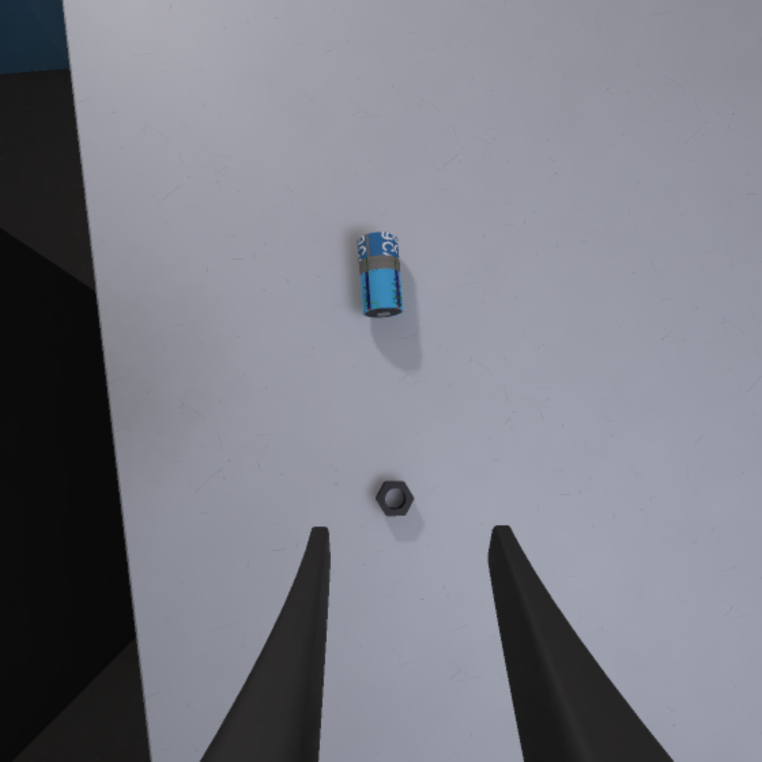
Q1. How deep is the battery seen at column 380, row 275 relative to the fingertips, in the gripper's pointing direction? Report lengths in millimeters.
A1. 293

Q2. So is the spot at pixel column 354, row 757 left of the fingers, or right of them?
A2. left

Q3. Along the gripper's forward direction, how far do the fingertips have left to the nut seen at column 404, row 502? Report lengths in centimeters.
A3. 20

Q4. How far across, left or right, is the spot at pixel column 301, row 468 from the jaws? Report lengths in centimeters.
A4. left: 7

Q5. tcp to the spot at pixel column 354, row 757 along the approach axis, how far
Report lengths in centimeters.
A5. 8

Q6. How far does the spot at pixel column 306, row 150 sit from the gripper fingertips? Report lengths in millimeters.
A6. 398

